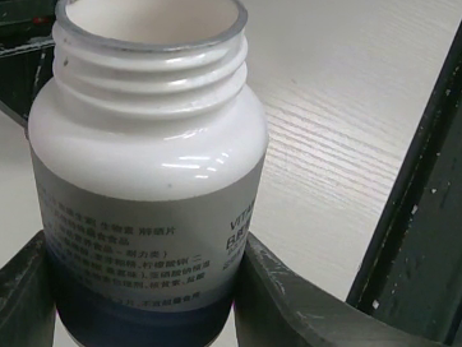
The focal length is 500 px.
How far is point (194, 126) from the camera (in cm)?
9.3
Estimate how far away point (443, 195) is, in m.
0.37
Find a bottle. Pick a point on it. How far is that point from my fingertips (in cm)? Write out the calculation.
Where the fingertips would meet: at (151, 242), depth ≈ 14.9 cm
Bottle: at (148, 121), depth ≈ 9.0 cm
Forward = object depth - fingertip depth = 9.0 - 14.9 = -5.9 cm
Right of the fingertips ≈ 0.0 cm
Down from the fingertips ≈ -2.9 cm
Distance = √(forward² + right² + down²) = √((-5.9)² + 0.0² + (-2.9)²) = 6.6 cm
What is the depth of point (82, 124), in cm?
9.3
